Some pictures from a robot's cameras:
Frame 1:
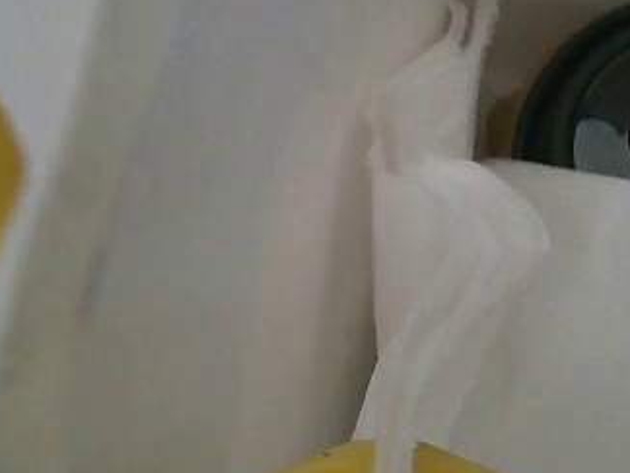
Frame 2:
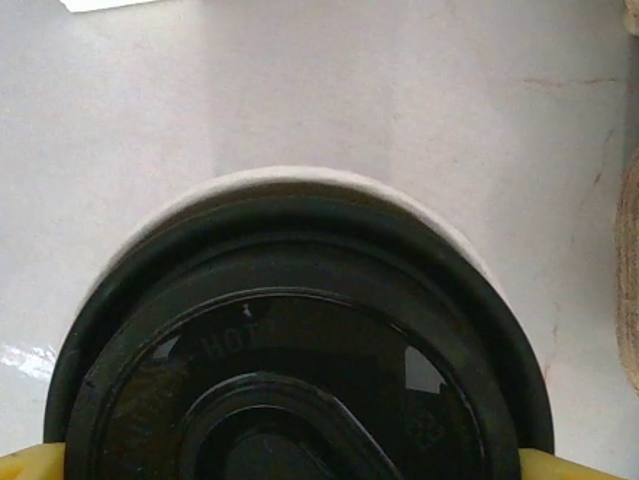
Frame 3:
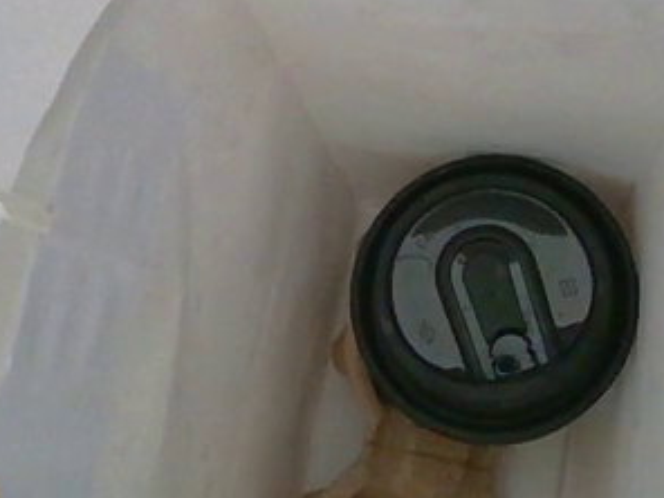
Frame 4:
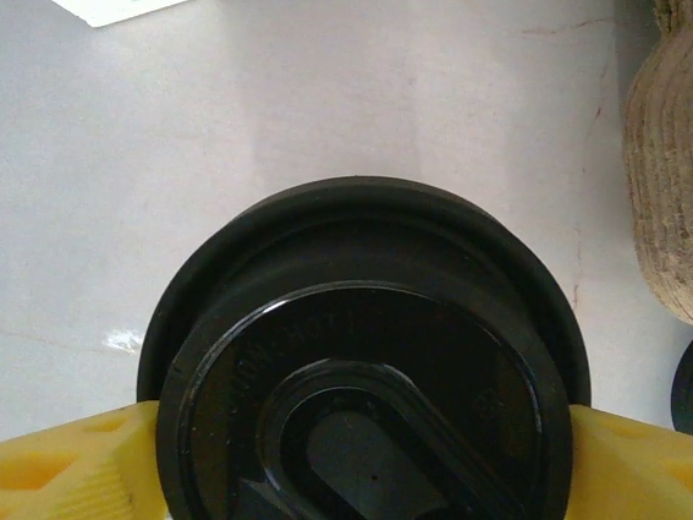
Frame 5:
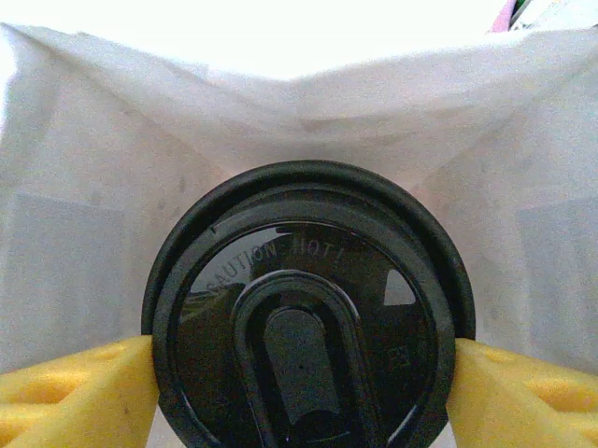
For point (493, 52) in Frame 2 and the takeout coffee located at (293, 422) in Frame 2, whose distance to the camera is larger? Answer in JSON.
{"result": "point (493, 52) in Frame 2"}
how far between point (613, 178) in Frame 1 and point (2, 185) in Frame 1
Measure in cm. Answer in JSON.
{"result_cm": 13.8}
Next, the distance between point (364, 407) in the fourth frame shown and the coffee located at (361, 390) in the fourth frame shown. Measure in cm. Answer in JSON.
{"result_cm": 0.3}
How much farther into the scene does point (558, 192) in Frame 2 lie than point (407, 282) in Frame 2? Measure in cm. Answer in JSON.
{"result_cm": 12.3}
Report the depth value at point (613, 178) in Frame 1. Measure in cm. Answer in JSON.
{"result_cm": 17.3}
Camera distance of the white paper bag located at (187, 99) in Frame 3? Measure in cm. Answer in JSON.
{"result_cm": 19.4}
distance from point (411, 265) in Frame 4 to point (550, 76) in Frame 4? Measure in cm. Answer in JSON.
{"result_cm": 14.7}
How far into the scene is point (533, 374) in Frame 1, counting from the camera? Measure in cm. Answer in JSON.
{"result_cm": 17.6}
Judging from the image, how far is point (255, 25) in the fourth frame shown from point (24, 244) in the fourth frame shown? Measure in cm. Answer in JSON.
{"result_cm": 12.9}
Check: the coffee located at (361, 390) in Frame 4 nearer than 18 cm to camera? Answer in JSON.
{"result": true}
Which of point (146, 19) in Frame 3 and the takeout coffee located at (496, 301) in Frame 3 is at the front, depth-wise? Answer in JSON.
{"result": "point (146, 19) in Frame 3"}
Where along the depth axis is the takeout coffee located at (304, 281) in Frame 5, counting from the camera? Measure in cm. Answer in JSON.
{"result_cm": 8.1}
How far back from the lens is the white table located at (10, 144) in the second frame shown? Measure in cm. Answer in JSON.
{"result_cm": 20.7}
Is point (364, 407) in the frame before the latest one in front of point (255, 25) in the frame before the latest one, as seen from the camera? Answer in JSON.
{"result": true}
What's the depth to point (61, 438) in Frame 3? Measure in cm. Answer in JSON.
{"result_cm": 17.1}
